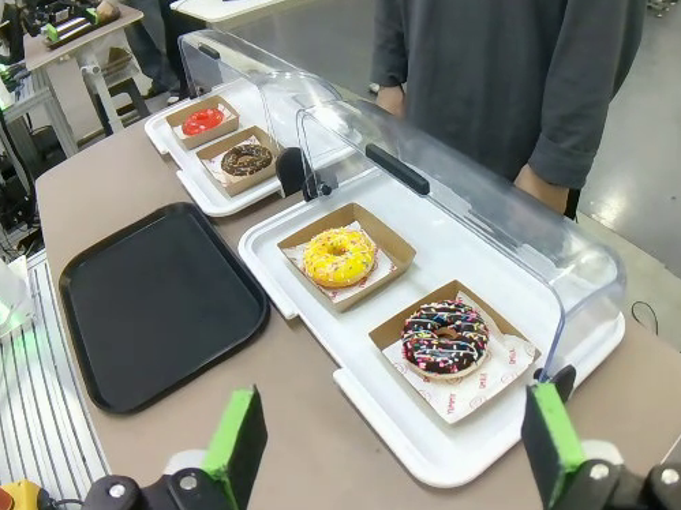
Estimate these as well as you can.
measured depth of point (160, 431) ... 20.3 inches
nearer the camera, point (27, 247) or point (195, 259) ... point (195, 259)
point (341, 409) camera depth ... 20.0 inches
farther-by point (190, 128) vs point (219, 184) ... 5.1 inches
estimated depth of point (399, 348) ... 20.7 inches
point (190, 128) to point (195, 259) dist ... 14.0 inches
